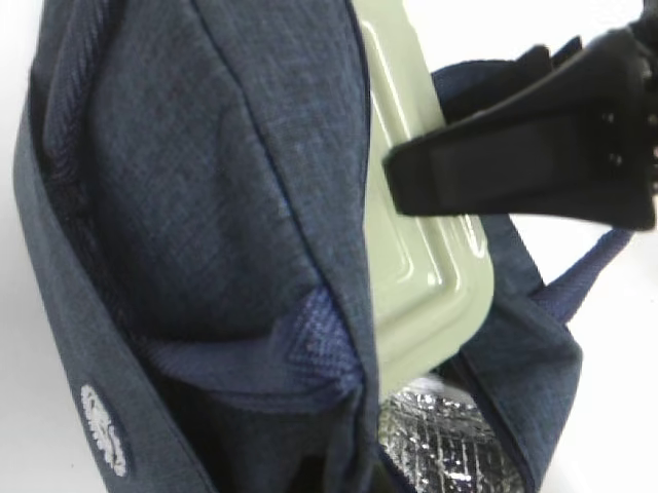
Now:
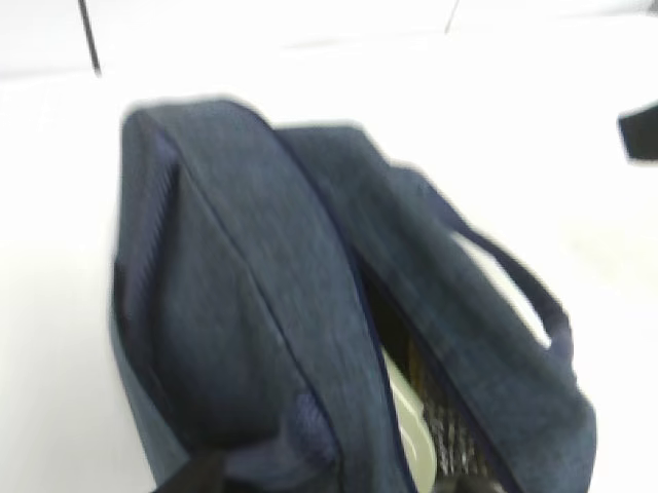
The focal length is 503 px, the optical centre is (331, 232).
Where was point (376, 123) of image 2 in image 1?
out of view
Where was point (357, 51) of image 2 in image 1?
out of view
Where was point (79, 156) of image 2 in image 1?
out of view
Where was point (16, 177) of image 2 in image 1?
out of view
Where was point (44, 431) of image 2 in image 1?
out of view
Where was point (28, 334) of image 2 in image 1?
out of view
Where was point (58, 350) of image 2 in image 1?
out of view
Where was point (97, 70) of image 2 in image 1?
out of view
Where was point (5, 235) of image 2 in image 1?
out of view
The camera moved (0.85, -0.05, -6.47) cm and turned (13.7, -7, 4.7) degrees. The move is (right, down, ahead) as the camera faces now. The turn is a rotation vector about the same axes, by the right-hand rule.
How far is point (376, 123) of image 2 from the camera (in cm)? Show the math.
Match in image 1: out of view, so can't triangulate
Depth ≈ 47.3 cm
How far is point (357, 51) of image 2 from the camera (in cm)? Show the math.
Match in image 1: out of view, so can't triangulate
Depth ≈ 51.2 cm
